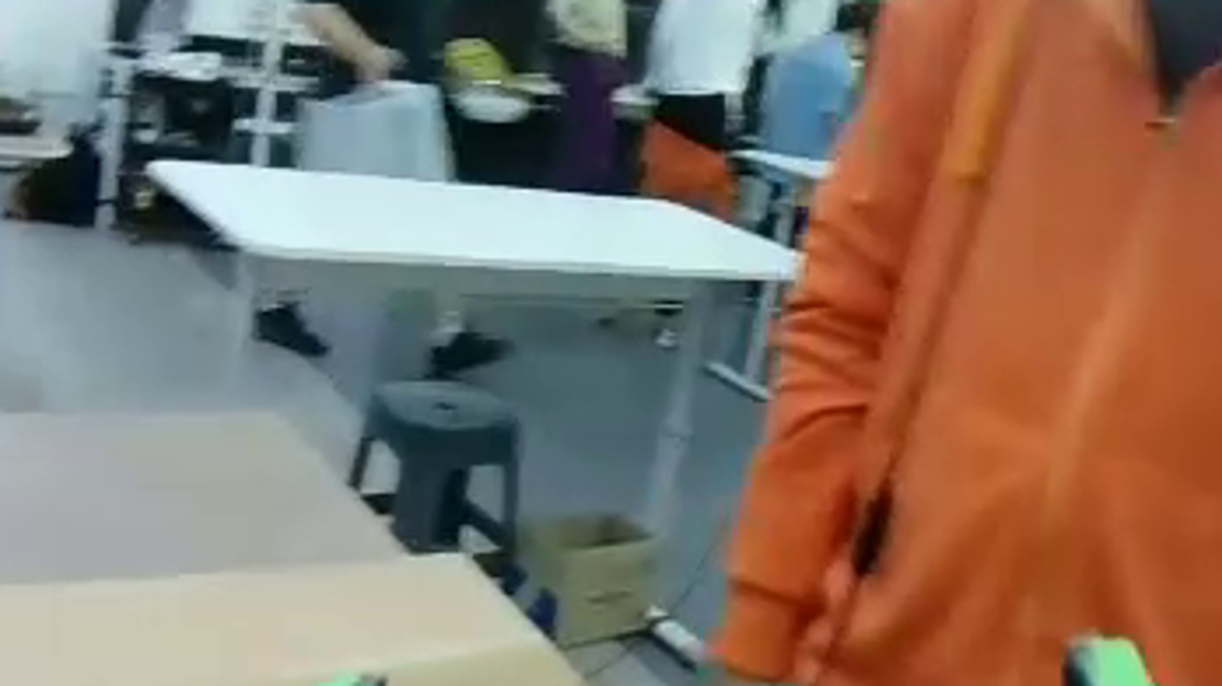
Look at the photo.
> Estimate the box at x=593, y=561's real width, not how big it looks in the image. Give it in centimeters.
Just about 22.5cm.
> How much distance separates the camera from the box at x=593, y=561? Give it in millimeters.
That's 2416mm.
